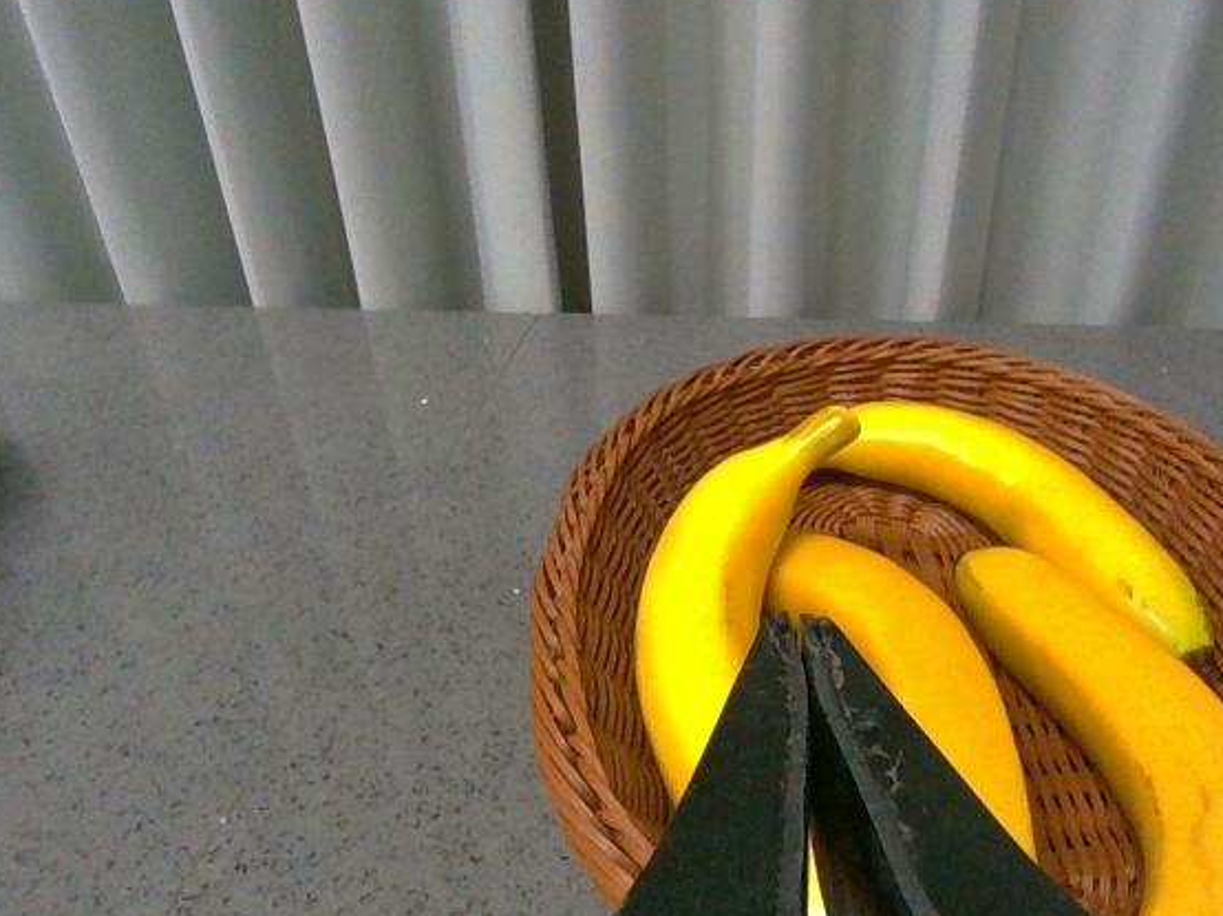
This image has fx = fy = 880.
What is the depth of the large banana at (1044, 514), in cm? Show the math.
Actual span ≈ 15.8 cm
Endpoints: (855, 412), (1197, 596)
Span in the image = sqrt((1197 - 855)^2 + (596 - 412)^2) = 388 px
Distance = focal length * actual span / span in the image = 880 * 15.8 / 388 = 35.8 cm
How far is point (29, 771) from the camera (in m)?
0.295
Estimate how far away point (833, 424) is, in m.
0.314
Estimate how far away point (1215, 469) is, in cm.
33.6
